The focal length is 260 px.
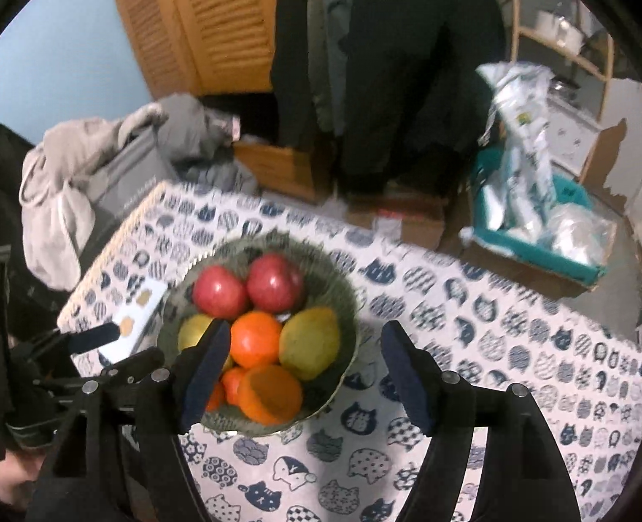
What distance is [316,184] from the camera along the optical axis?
826 millimetres

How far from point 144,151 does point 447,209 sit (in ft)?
2.51

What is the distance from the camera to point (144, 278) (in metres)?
0.36

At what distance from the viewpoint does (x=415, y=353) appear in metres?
0.09

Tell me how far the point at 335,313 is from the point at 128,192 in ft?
1.62

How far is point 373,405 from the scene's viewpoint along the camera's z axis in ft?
0.77

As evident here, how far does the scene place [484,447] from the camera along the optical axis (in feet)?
0.64

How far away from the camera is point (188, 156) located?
0.67 metres

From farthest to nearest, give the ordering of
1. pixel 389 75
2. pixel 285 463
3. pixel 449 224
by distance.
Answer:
pixel 449 224, pixel 389 75, pixel 285 463

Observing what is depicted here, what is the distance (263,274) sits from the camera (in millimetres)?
283

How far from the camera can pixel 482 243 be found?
399 mm

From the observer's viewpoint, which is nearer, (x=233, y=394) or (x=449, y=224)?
(x=233, y=394)

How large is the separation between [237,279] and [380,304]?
0.17 m

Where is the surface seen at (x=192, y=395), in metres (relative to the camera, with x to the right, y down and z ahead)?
(-0.042, 0.045, 0.071)

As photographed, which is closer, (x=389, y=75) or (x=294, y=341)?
(x=294, y=341)

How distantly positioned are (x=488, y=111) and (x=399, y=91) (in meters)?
0.18

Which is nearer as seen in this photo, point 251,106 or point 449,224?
point 449,224

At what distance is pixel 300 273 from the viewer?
31.6 centimetres

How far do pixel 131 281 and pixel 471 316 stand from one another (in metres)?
0.53

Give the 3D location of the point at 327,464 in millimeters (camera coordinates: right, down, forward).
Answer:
(10, 205, 204)

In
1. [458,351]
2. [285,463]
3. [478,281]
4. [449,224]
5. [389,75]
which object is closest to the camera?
[285,463]

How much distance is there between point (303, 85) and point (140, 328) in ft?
1.79

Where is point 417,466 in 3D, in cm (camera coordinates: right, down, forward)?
(10.2, 20.7, 18.9)
